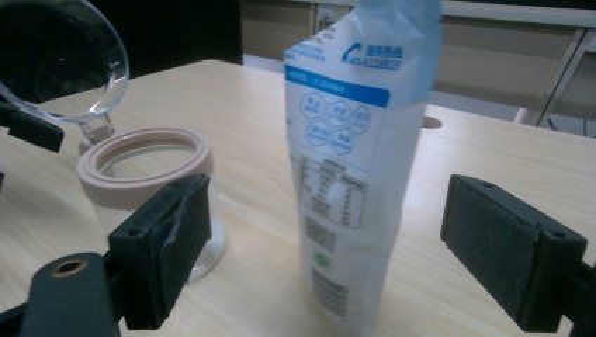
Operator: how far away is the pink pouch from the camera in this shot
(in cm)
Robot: No pink pouch visible.
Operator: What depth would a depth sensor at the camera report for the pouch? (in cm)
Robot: About 13.6 cm.
